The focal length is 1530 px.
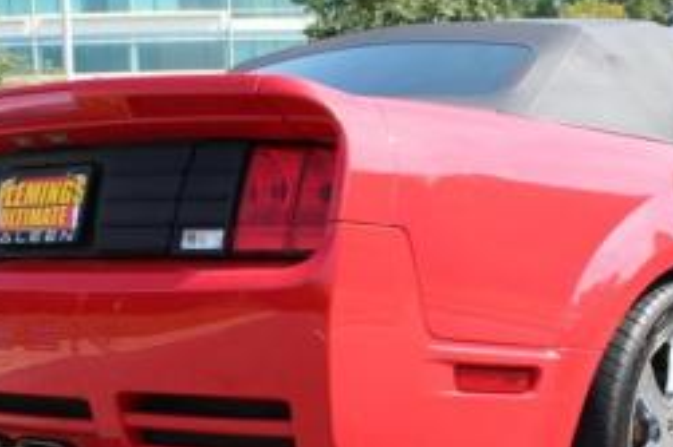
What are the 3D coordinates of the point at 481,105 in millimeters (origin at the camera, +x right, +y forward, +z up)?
(346, 3654, 282)

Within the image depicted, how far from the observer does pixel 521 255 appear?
3.34 m

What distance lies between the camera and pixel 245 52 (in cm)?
6899

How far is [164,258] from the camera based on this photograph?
11.0 feet

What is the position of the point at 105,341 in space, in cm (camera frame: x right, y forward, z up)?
(-48, 327, -25)

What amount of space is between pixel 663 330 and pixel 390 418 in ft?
2.86

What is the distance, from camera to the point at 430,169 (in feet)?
10.5

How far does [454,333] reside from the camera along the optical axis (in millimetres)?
3219

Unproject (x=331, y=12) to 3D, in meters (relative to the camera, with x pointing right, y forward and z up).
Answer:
(-0.09, 28.28, 3.87)

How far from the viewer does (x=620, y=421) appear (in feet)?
11.4

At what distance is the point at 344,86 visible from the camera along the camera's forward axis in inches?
165

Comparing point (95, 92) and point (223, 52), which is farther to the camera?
point (223, 52)

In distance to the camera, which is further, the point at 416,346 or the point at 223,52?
the point at 223,52

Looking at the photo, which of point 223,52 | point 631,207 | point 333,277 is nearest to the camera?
point 333,277

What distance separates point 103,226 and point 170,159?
22 centimetres

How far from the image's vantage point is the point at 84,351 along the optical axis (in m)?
3.31

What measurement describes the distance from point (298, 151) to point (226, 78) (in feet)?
0.72

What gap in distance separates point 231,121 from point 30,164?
26.1 inches

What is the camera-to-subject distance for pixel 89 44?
229ft

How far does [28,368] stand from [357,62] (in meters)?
1.39

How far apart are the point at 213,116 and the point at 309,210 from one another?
31 cm

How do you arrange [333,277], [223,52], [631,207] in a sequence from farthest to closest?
[223,52] → [631,207] → [333,277]

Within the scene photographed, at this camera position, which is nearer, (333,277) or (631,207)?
(333,277)
